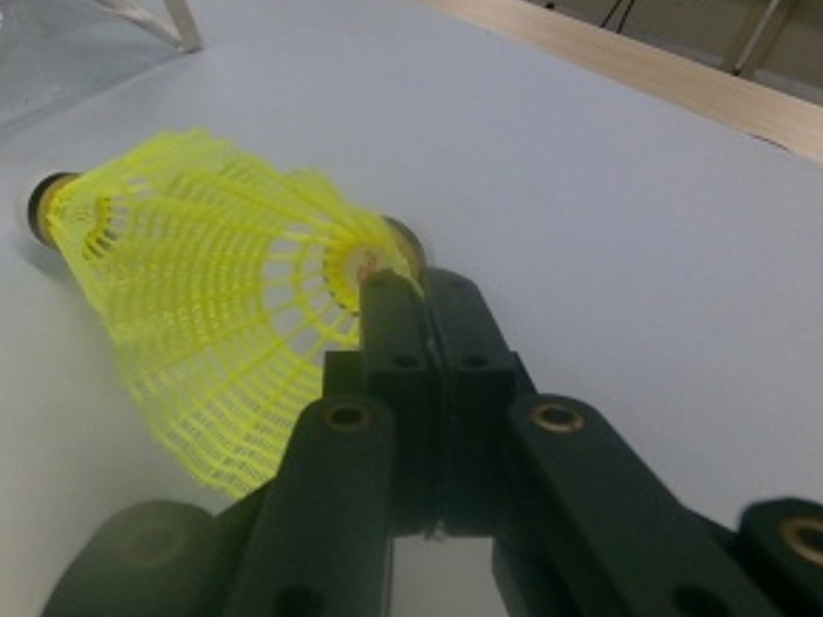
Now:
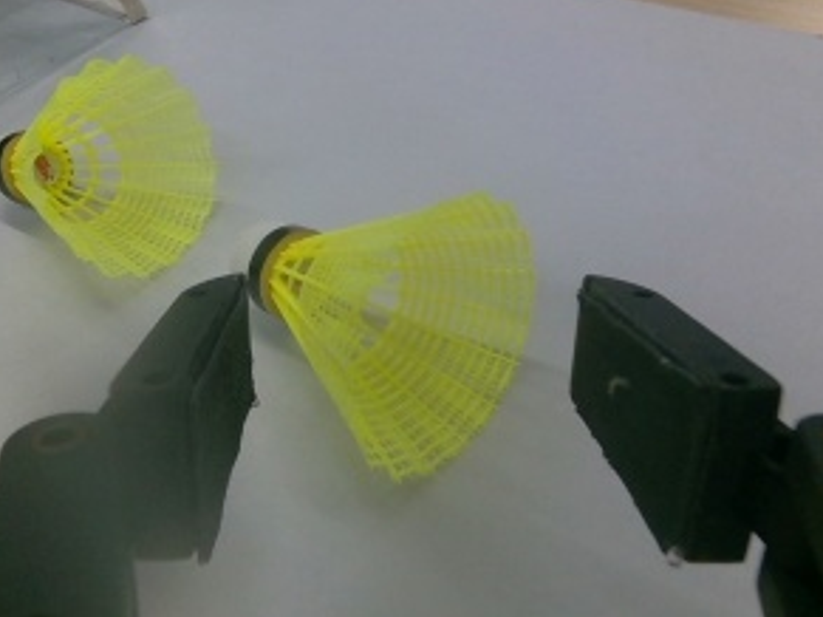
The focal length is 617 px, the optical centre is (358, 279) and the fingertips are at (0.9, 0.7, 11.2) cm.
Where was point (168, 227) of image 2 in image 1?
[203, 300]
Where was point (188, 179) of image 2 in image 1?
[230, 251]
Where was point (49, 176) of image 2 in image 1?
[86, 226]
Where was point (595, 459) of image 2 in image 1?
out of view
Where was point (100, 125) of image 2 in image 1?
[148, 181]
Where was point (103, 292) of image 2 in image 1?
[124, 360]
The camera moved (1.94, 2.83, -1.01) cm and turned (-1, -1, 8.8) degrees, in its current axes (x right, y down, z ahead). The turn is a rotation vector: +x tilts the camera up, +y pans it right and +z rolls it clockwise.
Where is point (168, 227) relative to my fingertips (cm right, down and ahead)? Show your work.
Same point in image 1: (203, 300)
Lens distortion: small
Corrected for the turn = (203, 300) rotated by (1, 1, -8.8) degrees = (219, 312)
Parallax in y = 312 − 227 = 85 px
Pixels from centre = 312 − 279 = 33 px
Depth = (focal length × move down − pixels from centre × move ahead) ÷ parallax = (617 × 2.83 − 33 × (-1.01)) ÷ 85 = (1746.11 − (-33.33)) ÷ 85 = 1779.44 ÷ 85 = 20.9 cm
Right of the camera = (x − centre x) × depth ÷ focal length = (168 − 358) × 20.9 ÷ 617 = -6.4 cm
Down from the camera = (y − centre y) × depth ÷ focal length = (227 − 279) × 20.9 ÷ 617 = -1.8 cm
From the fingertips = (right, down, depth) − fingertips = (-6.4, -1.8, 20.9) − (0.9, 0.7, 11.2) = (-7.3, -2.5, 9.7) cm
If I closed now, would that point be between the fingertips? no
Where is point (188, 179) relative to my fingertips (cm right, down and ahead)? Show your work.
Same point in image 1: (230, 251)
Lens distortion: small
Corrected for the turn = (230, 251) rotated by (1, 1, -8.8) degrees = (237, 259)
Parallax in y = 259 − 179 = 80 px
Pixels from centre = 259 − 279 = -20 px
Depth = (focal length × move down − pixels from centre × move ahead) ÷ parallax = (617 × 2.83 − (-20) × (-1.01)) ÷ 80 = (1746.11 − 20.2) ÷ 80 = 1725.91 ÷ 80 = 21.6 cm
Right of the camera = (x − centre x) × depth ÷ focal length = (188 − 358) × 21.6 ÷ 617 = -6.0 cm
Down from the camera = (y − centre y) × depth ÷ focal length = (179 − 279) × 21.6 ÷ 617 = -3.5 cm
From the fingertips = (right, down, depth) − fingertips = (-6.0, -3.5, 21.6) − (0.9, 0.7, 11.2) = (-6.9, -4.2, 10.4) cm
If I closed now, would that point be between the fingertips? no
